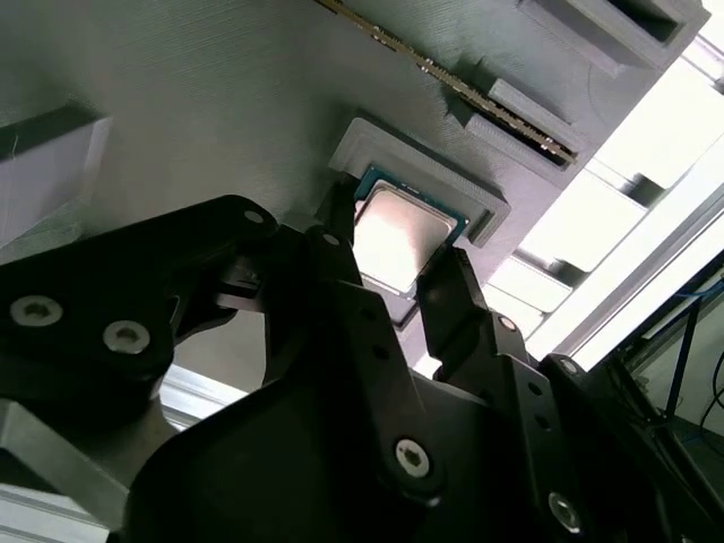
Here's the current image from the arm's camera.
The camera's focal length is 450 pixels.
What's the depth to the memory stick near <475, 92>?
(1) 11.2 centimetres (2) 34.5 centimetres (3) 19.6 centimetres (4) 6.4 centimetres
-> 1
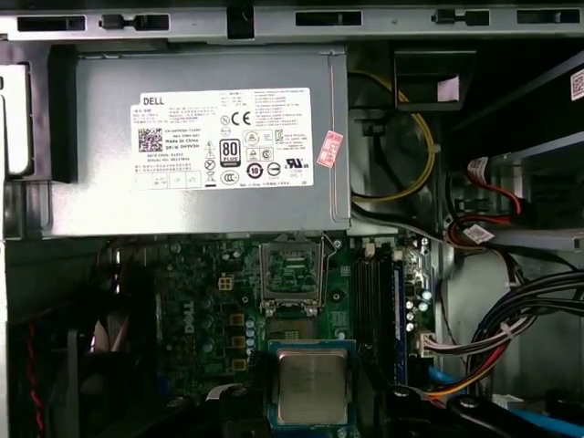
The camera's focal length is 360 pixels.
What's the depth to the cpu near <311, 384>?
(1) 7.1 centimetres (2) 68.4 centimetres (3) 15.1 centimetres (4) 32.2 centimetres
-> 3
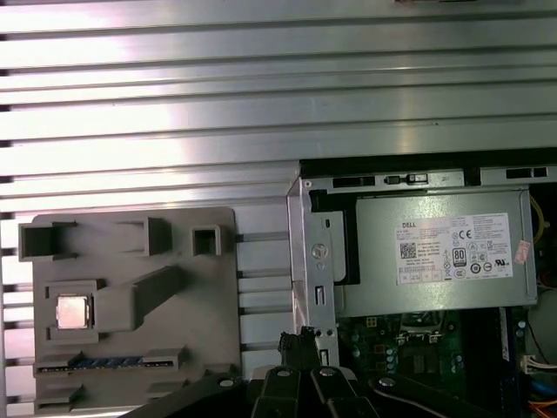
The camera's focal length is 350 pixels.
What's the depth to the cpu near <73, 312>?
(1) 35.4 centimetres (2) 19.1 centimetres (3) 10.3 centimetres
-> 1
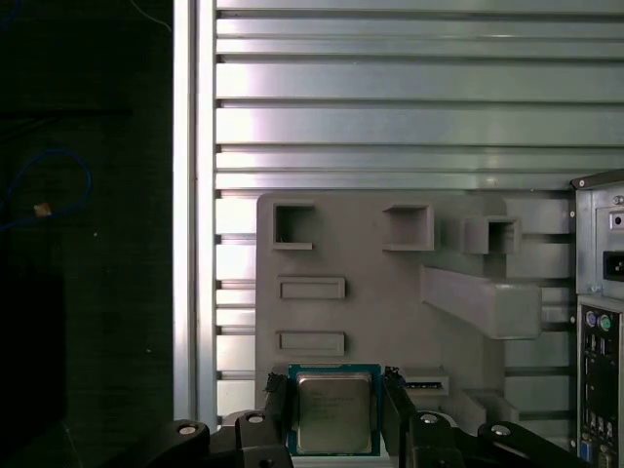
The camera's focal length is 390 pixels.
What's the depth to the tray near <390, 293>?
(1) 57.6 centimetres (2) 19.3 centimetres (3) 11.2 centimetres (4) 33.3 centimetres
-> 4
